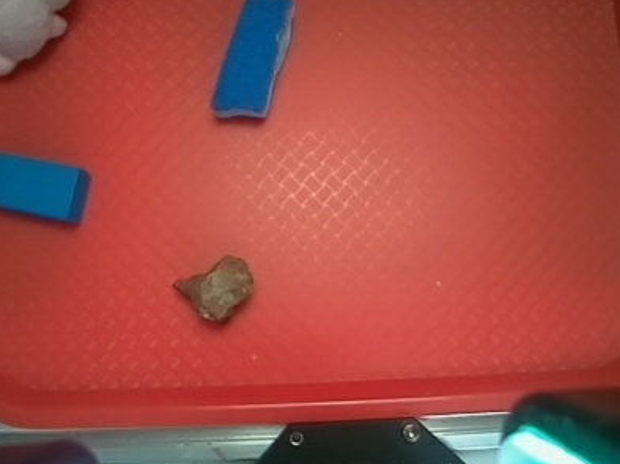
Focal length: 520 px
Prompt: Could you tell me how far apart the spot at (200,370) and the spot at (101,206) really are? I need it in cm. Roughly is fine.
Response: Roughly 10 centimetres.

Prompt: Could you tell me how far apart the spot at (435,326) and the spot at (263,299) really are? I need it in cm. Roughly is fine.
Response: Roughly 9 centimetres.

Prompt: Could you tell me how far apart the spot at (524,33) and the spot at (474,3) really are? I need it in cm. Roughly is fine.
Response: Roughly 3 centimetres.

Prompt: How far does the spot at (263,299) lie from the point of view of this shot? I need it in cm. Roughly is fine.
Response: It's roughly 28 centimetres from the lens.

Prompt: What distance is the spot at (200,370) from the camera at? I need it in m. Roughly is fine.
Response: Looks like 0.27 metres.

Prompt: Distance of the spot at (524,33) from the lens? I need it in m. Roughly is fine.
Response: 0.30 metres, roughly.

